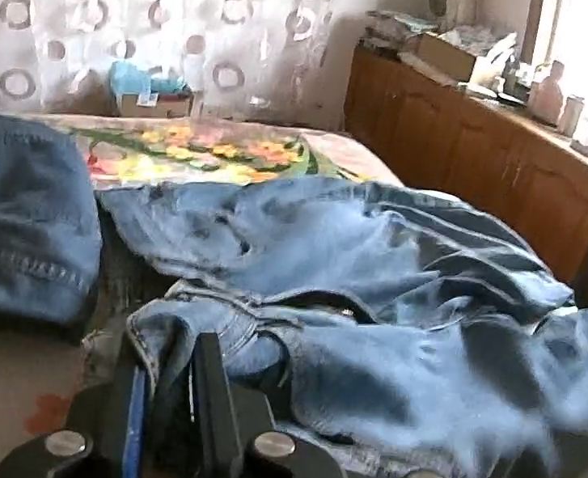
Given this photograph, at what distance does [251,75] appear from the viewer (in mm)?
2138

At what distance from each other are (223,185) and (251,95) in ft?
5.88

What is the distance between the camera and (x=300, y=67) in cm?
220.9

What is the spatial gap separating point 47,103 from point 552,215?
6.428 feet

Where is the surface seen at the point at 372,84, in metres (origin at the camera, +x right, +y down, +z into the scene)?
(0.389, -0.708, 2.237)

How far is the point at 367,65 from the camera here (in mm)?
2251

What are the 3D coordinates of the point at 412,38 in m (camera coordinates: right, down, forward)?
(0.548, -0.846, 2.001)

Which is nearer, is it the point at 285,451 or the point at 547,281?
the point at 285,451

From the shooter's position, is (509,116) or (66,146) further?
(509,116)

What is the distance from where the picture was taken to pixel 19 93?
176.1 cm

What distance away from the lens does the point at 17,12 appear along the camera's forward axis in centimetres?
159.0

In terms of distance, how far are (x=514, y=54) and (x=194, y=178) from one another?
1.54 metres

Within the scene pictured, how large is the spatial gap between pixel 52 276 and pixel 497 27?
87.40 inches

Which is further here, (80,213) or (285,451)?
(80,213)

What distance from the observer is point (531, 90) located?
1750 mm

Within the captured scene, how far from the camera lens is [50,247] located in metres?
0.29

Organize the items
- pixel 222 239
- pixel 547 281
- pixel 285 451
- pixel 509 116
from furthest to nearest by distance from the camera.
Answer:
1. pixel 509 116
2. pixel 547 281
3. pixel 222 239
4. pixel 285 451

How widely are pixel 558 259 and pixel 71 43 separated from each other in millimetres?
1960

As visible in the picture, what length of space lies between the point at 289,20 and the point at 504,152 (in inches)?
43.32

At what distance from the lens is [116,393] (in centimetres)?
8.7

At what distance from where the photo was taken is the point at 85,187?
391mm

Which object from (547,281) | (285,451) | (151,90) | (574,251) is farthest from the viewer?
(151,90)

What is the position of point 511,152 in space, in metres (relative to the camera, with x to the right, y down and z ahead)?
(0.756, -0.277, 1.565)
